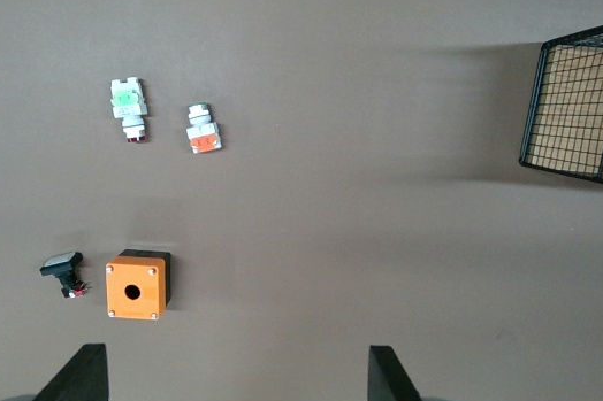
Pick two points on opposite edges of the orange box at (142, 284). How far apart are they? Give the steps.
Actual size ≈ 8.4 cm
Edges: (106, 284), (169, 284)
Size in pixels = 169 - 106 = 63 px
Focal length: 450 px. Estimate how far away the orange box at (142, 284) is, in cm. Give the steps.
Depth = focal length · actual size / size in pixels = 450 · 8.4 / 63 = 60.0 cm
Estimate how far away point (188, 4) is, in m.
0.576
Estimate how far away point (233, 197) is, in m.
0.624
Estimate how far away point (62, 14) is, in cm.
58.7
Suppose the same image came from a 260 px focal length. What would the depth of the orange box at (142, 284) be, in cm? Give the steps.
Depth = focal length · actual size / size in pixels = 260 · 8.4 / 63 = 34.7 cm
